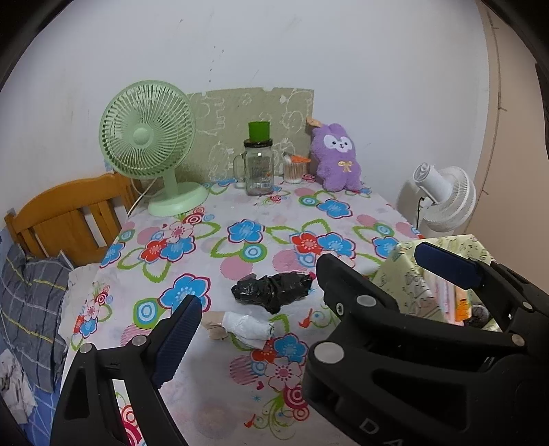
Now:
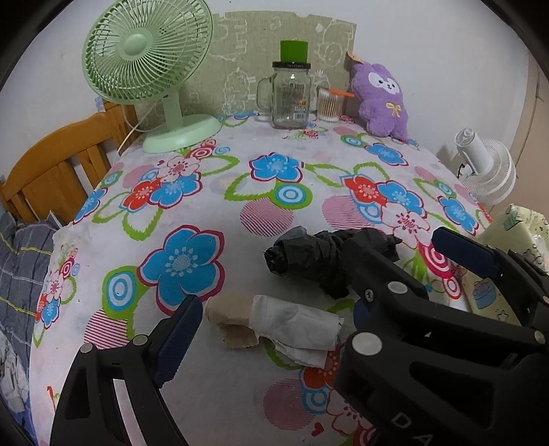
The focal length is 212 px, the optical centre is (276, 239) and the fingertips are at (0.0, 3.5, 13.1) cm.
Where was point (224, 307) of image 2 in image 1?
[210, 317]
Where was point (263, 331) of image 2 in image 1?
[229, 328]
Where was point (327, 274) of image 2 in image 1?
[265, 300]
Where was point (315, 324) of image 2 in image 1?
[256, 324]
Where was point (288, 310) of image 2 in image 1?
[242, 318]
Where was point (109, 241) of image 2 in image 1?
[134, 281]
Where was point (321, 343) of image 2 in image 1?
[261, 336]
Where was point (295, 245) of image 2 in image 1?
[244, 284]
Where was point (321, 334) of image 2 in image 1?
[261, 331]
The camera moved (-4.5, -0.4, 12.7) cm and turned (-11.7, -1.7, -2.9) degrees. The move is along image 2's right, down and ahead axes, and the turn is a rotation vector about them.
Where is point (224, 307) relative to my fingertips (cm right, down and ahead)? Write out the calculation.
In image 1: (210, 317)
Lens distortion: too large to triangulate
Depth by eye ≈ 12.9 cm
Right of the camera ≈ -3.3 cm
Down from the camera ≈ 4.4 cm
Offset = (right, down, depth) - fingertips = (-3.3, 4.4, 12.9) - (0.0, 3.5, 13.1) = (-3.3, 0.9, -0.2) cm
Between the fingers? maybe
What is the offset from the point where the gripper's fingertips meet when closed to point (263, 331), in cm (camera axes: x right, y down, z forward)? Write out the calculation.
In image 1: (229, 328)
Lens distortion: too large to triangulate
Depth by eye ≈ 12.4 cm
Right of the camera ≈ -0.8 cm
Down from the camera ≈ 5.7 cm
Offset = (right, down, depth) - fingertips = (-0.8, 5.7, 12.4) - (0.0, 3.5, 13.1) = (-0.8, 2.2, -0.7) cm
Between the fingers? no
